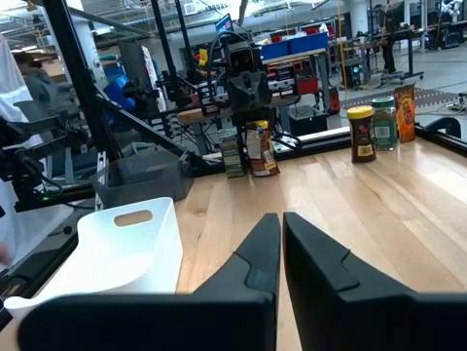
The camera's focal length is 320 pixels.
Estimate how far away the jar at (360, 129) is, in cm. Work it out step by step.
Actual size ≈ 10.6 cm
Edges: (360, 106), (362, 162)
Size in pixels = √((362 - 360)² + (162 - 106)²) = 56 px
Distance from the camera = focal length × actual size / size in pixels = 320 × 10.6 / 56 = 60.6 cm
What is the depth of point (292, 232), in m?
0.088
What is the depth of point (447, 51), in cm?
453.0
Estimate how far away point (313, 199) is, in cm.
50.0
